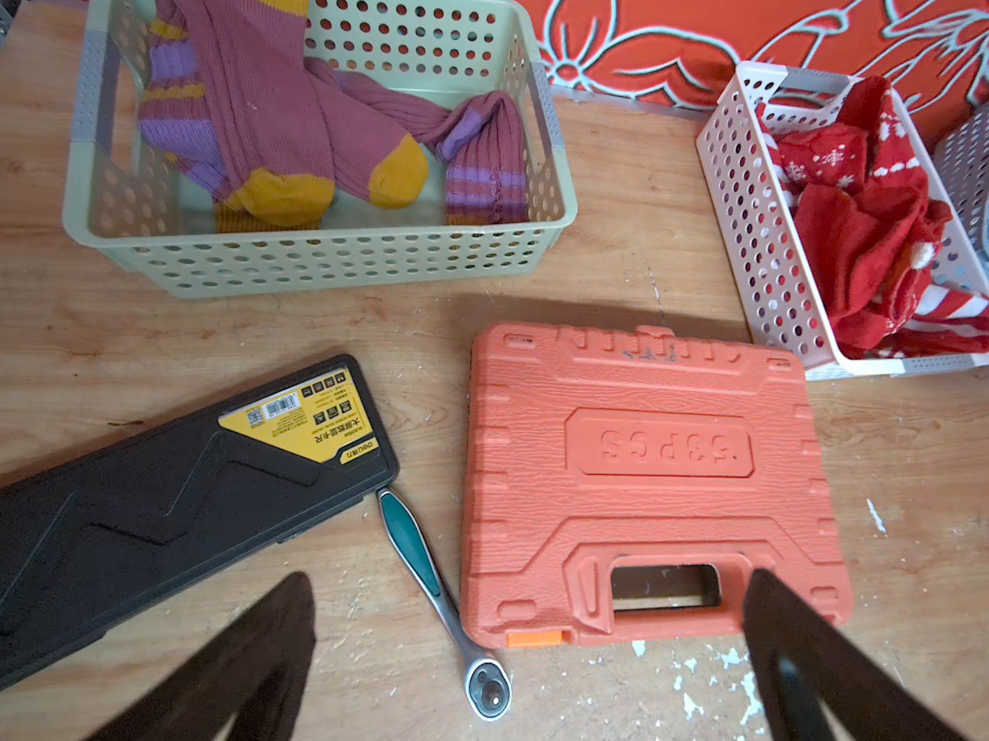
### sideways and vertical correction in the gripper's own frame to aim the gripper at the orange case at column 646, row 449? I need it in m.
Right 0.081 m, down 0.095 m

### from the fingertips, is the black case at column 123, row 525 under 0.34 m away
Yep

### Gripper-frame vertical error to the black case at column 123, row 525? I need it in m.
Down 0.099 m

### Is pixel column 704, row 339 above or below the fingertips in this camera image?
Above

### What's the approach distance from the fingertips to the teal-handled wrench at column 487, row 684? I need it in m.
Approx. 0.081 m

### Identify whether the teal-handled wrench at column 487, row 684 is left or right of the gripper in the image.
Left

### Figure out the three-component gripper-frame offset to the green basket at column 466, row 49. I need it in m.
Left 0.053 m, up 0.144 m, forward 0.392 m

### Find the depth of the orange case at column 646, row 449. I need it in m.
Approx. 0.284 m

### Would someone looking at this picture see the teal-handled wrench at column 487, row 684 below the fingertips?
Yep

